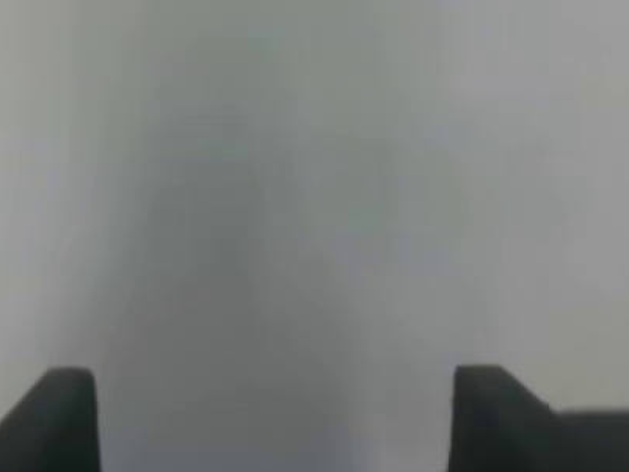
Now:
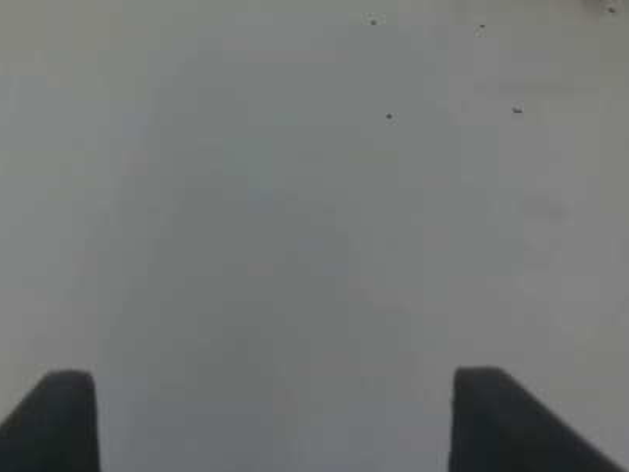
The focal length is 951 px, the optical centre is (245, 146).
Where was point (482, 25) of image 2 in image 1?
out of view
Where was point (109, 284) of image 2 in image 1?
[72, 45]
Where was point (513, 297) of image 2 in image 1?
[546, 57]
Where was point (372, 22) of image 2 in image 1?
out of view
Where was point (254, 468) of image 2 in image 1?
[245, 256]
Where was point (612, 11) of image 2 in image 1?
out of view
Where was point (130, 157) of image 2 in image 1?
out of view
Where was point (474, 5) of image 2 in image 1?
out of view
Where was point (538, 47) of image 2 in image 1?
out of view
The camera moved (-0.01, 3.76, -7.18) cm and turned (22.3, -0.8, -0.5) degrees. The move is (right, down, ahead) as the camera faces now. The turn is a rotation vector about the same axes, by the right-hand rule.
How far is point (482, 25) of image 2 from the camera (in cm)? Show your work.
Match in image 1: out of view, so can't triangulate
Depth by eye ≈ 47.9 cm
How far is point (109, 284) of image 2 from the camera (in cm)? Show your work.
Match in image 1: (72, 45)
Lens distortion: small
With the camera's turn undone = (72, 45) rotated by (-22.3, 0.8, 0.5) degrees = (79, 421)
Disparity in y = 421 − 284 = 137 px
Pixels from centre = 421 − 146 = 275 px
Depth = (focal length × move down − pixels from centre × move ahead) ÷ disparity = (951 × 3.76 − 275 × (-7.18)) ÷ 137 = (3575.76 − (-1974.5)) ÷ 137 = 5550.26 ÷ 137 = 40.5 cm
